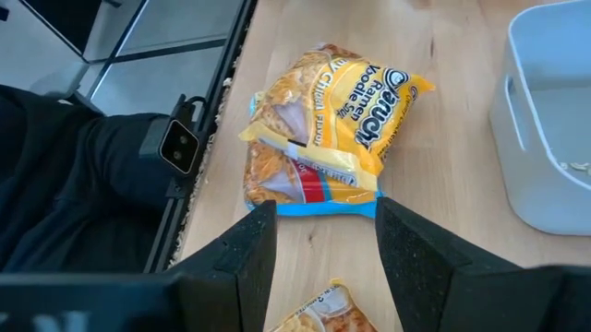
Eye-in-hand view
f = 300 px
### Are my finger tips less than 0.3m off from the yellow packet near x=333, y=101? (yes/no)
yes

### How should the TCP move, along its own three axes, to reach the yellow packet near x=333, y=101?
0.019m right / 0.022m up / 0.134m forward

